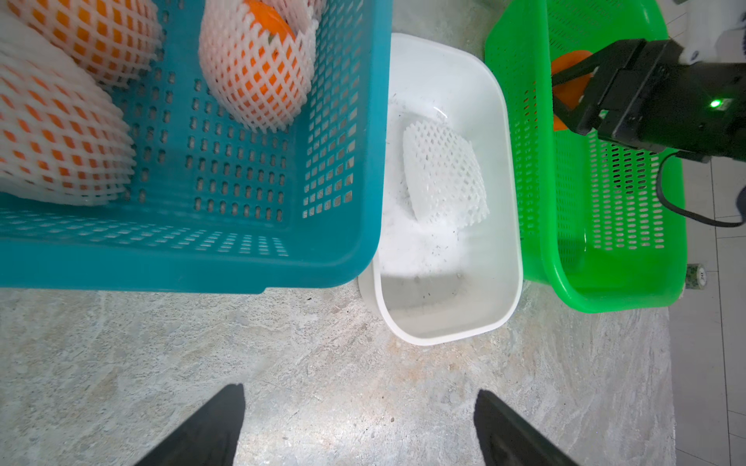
Range to the white tub at 443,335, in cm? Leave out the unit.
21.3
Estimate how far the white tub at 443,335 sits to the left or right of the gripper tips. (Unit: cm)
6.7 right
